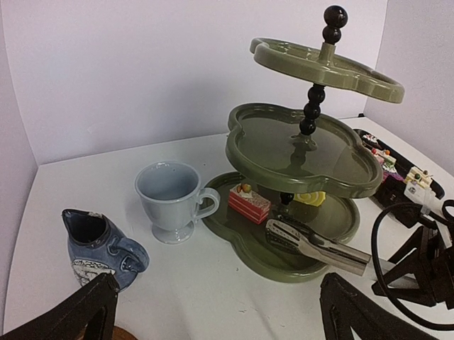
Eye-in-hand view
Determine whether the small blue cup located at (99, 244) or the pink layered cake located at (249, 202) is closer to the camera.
the small blue cup

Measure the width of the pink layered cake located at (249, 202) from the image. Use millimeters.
41 millimeters

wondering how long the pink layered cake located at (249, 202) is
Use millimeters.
69 millimeters

